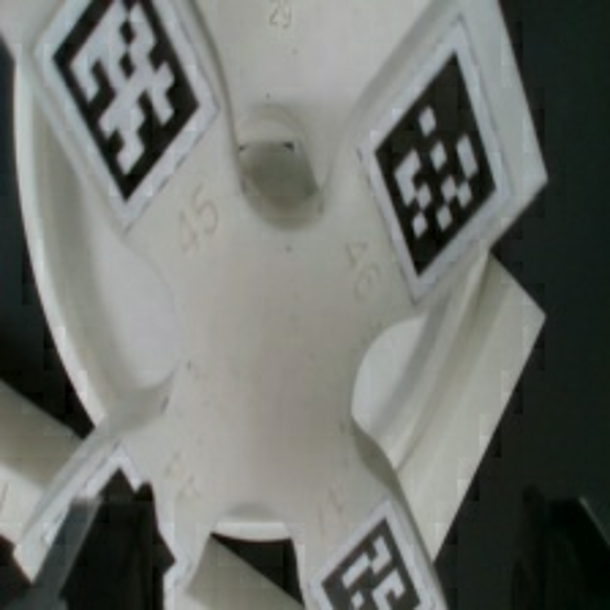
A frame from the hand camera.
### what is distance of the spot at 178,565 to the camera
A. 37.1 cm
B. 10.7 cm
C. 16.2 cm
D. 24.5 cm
B. 10.7 cm

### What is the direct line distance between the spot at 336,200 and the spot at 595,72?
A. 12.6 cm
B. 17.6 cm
B. 17.6 cm

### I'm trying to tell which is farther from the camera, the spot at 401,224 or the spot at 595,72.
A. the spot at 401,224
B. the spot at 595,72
B. the spot at 595,72

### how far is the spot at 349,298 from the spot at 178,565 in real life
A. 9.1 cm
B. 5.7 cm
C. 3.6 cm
B. 5.7 cm

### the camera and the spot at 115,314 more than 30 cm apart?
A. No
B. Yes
A. No

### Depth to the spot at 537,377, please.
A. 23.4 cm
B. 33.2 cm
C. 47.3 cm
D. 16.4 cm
A. 23.4 cm

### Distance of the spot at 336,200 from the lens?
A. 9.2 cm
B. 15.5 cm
A. 9.2 cm

